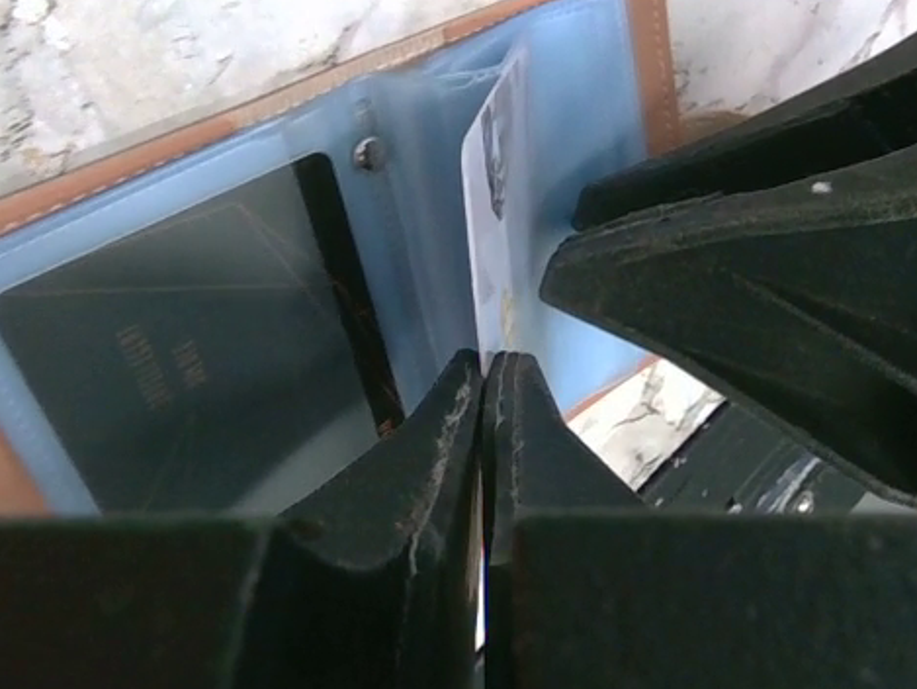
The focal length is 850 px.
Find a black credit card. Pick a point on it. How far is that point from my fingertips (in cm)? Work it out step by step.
Where the fingertips would meet: pixel (495, 370), depth ≈ 14.9 cm
Black credit card: pixel (196, 345), depth ≈ 13.5 cm
Forward = object depth - fingertip depth = 13.5 - 14.9 = -1.4 cm
Right of the fingertips ≈ -4.7 cm
Down from the fingertips ≈ -0.6 cm
Straight-line distance = √(forward² + right² + down²) = √((-1.4)² + (-4.7)² + (-0.6)²) = 4.9 cm
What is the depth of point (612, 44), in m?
0.18
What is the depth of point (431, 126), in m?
0.15
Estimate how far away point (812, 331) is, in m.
0.15
